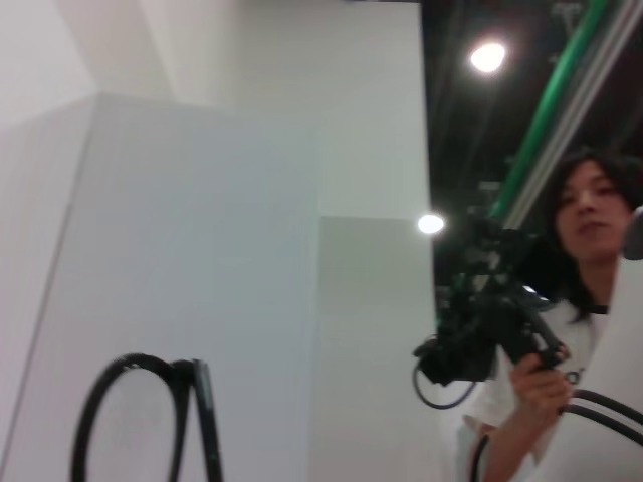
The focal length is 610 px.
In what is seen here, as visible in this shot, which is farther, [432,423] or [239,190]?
[432,423]

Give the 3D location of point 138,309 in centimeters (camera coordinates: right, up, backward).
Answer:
(-25.9, -9.7, -90.0)

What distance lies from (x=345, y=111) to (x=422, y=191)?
42.7cm

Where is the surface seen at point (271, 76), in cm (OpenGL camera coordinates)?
(-16.4, 63.5, -232.8)

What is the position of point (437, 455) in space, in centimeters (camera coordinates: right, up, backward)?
(35.4, -61.2, -178.1)

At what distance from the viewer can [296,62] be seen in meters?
2.38

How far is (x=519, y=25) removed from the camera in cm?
359.5

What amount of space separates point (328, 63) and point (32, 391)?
1852 millimetres

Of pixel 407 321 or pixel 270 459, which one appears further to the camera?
pixel 407 321

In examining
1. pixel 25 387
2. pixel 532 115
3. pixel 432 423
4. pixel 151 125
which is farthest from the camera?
pixel 532 115

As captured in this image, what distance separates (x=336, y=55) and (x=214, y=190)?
157.2 centimetres

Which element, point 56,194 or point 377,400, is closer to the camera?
point 56,194

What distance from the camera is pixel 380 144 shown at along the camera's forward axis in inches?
88.29

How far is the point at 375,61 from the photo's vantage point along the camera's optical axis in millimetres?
2423

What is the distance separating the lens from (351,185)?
7.054 ft

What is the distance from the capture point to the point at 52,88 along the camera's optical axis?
2.918ft

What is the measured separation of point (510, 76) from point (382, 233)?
2363mm

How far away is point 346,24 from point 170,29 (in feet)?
3.86

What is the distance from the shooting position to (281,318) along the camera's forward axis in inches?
36.44

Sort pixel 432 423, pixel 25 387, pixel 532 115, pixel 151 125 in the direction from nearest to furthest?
pixel 25 387 < pixel 151 125 < pixel 432 423 < pixel 532 115

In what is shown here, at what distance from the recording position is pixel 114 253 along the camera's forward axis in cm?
93.2

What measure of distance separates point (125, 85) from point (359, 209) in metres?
1.07

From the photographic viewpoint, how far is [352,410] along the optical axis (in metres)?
1.81
